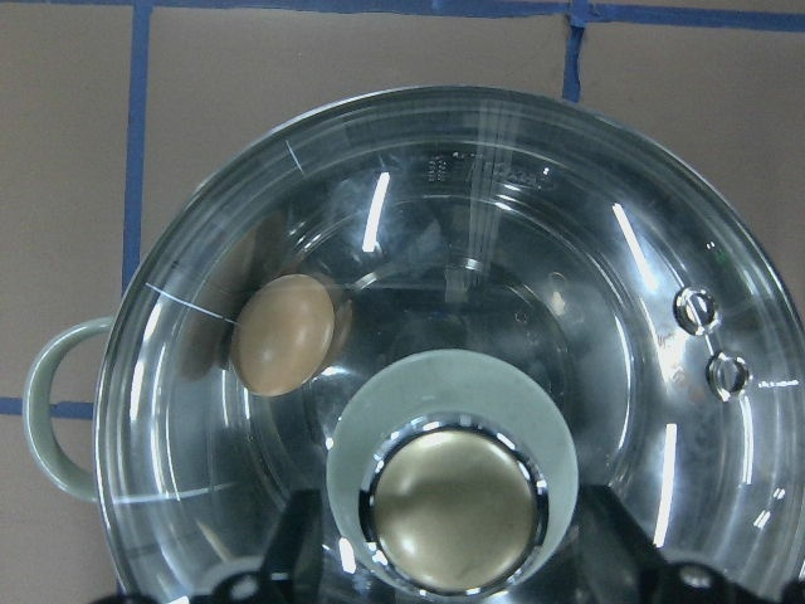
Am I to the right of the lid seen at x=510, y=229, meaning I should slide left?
no
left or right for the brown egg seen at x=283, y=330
left
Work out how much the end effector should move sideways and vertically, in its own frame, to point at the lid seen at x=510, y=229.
right by 0.04 metres; up by 0.08 metres
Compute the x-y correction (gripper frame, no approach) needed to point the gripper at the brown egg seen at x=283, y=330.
left by 0.07 metres; up by 0.03 metres
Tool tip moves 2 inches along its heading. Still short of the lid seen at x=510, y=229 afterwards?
yes
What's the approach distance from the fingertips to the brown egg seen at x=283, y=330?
0.10 metres
